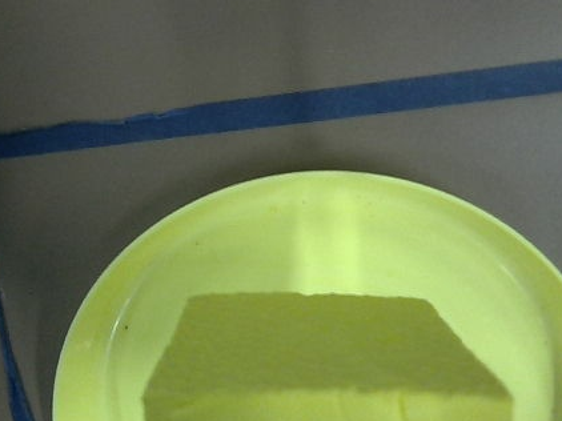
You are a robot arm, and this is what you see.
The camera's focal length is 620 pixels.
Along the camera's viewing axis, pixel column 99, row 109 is 9 in out.
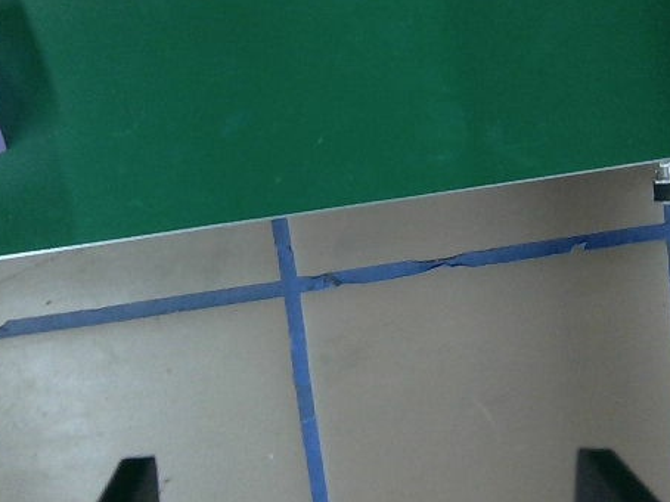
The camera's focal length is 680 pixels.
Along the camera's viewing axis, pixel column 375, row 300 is 17 in out.
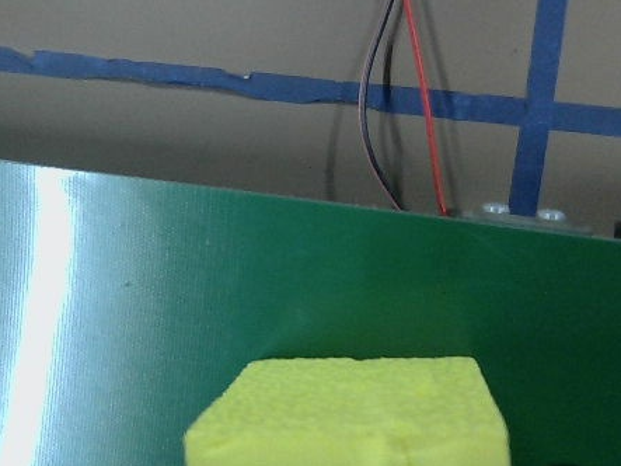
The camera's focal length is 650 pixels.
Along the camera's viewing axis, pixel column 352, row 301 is 7 in out.
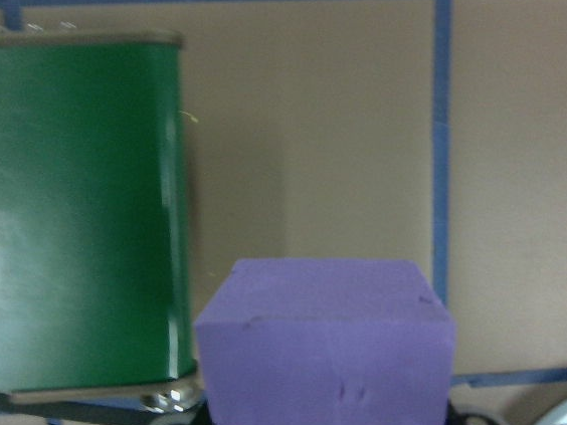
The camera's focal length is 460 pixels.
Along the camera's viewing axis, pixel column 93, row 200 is 8 in out.
